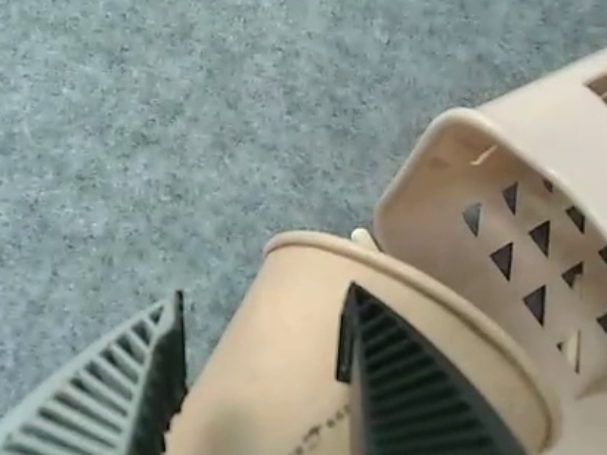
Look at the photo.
Query: Need to know the nearer one: the basket @ (592,203) or the surface at (127,222).
Result: basket @ (592,203)
Query: What's the distance from my viewpoint to the surface at (139,8)? Report lengths in cm. Digits only.
Result: 21.7
Query: In three-dimensional space, how far apart are the basket @ (592,203) and the surface at (424,12)? Report lengths in cm. Digits only.
Result: 12.6
Query: Hey, which is nearer the camera, the surface at (424,12) or the surface at (214,183)?
Result: surface at (214,183)
